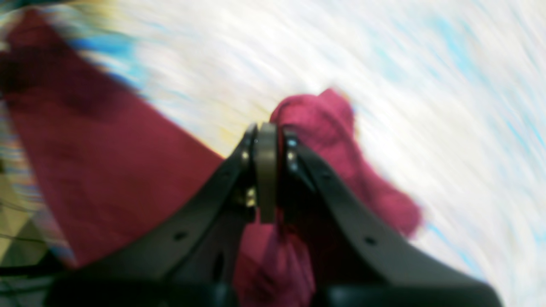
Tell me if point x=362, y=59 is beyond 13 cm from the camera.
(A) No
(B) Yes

(B) Yes

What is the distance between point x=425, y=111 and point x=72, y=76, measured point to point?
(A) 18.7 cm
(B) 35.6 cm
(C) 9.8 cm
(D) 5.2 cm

(B) 35.6 cm

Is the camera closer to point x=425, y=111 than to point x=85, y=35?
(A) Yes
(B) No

(A) Yes

